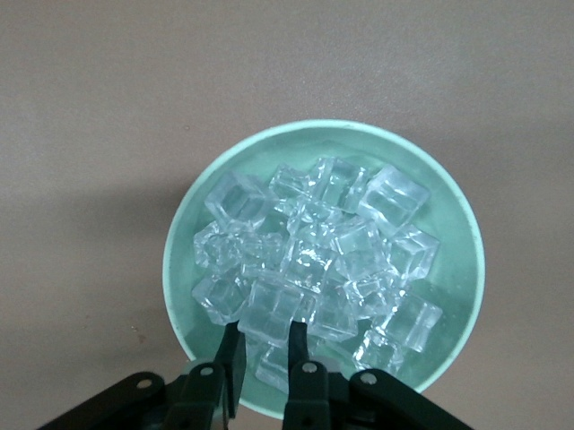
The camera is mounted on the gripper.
Is the ice seen at [393, 197]'s width under 1 centimeter? -> no
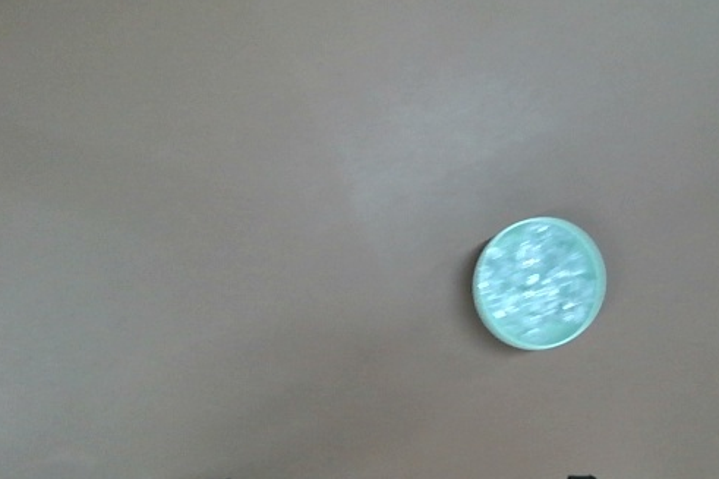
Is the green bowl's width under 9 centimeters? -> no
